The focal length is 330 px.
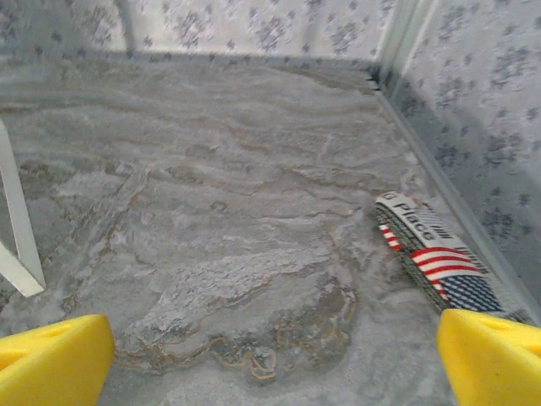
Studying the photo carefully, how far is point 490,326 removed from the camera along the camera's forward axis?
0.256 ft

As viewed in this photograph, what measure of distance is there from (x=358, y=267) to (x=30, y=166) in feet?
1.02

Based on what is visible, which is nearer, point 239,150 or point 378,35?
point 239,150

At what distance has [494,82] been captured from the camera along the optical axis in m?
0.37

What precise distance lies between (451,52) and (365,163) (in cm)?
21.0

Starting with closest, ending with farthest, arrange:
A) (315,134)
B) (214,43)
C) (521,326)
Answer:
(521,326), (315,134), (214,43)

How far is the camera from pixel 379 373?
222mm

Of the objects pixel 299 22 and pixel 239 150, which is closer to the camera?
pixel 239 150

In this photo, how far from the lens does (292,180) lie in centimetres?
33.5

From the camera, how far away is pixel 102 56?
464 mm

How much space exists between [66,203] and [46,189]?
0.03 metres

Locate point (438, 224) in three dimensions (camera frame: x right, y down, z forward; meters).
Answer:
(0.144, 0.018, 0.284)

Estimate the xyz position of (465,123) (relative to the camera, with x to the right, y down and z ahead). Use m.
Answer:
(0.243, -0.101, 0.411)

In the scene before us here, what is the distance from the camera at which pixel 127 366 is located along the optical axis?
8.13 inches

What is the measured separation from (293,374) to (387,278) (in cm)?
11.1

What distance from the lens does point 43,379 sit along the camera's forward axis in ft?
0.22

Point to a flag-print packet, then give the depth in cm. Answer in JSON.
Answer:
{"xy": [431, 254], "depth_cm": 25.0}

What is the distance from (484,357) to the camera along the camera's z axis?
0.07 meters
